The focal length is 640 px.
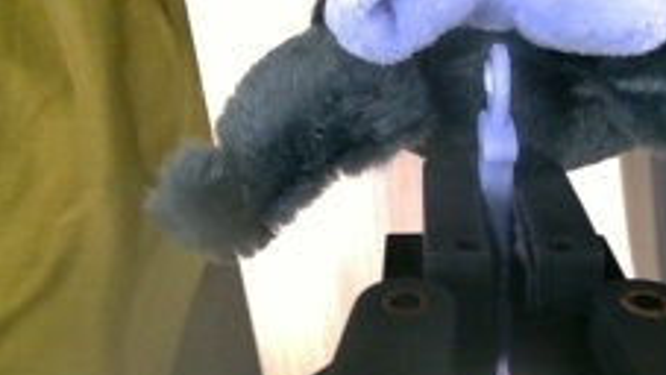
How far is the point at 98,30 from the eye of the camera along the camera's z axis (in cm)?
26.9

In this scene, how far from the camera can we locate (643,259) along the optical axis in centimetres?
18.9

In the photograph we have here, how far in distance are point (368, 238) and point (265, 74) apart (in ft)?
0.436

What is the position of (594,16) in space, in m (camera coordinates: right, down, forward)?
(0.031, -0.021, 0.072)

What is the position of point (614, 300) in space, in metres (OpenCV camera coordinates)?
(0.032, 0.013, 0.068)

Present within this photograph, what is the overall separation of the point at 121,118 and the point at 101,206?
0.125 feet

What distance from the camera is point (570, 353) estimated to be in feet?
0.247

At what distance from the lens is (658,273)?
0.619ft

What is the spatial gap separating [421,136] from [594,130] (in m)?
0.029

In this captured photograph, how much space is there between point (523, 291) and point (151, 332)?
278 millimetres

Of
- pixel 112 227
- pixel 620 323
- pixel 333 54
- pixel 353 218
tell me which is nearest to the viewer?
pixel 620 323

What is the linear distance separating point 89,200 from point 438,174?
21.8 cm

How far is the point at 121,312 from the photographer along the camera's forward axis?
320 mm

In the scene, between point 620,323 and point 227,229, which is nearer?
point 620,323

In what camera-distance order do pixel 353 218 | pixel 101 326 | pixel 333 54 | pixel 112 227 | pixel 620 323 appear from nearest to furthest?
pixel 620 323
pixel 333 54
pixel 353 218
pixel 112 227
pixel 101 326

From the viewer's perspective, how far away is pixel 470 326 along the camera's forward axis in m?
0.079

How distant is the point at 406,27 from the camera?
0.077 metres

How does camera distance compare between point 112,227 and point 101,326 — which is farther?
point 101,326

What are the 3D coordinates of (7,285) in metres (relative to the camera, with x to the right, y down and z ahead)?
(-0.143, 0.043, 0.309)

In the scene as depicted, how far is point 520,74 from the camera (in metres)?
0.098

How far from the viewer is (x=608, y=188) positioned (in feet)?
0.615

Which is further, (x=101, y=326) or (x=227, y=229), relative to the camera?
(x=101, y=326)

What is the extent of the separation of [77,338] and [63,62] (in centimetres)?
13.1
